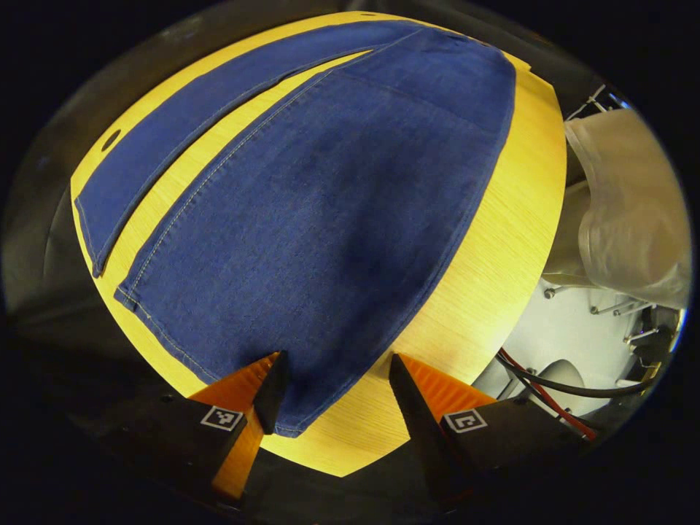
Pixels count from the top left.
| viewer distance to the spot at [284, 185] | 14.5 centimetres |
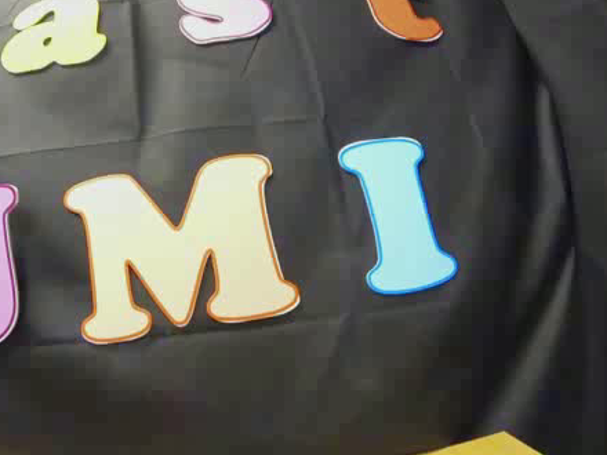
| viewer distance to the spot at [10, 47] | 70.9 centimetres |
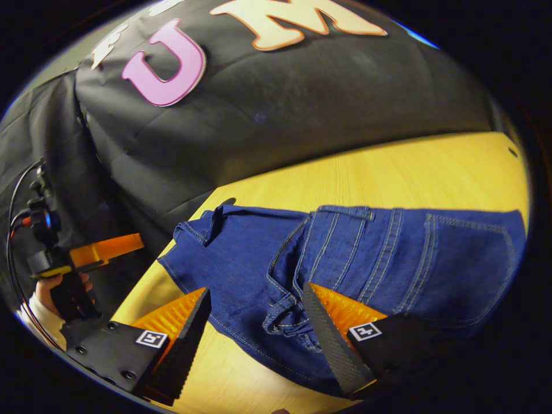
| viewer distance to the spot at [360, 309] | 9.1 centimetres |
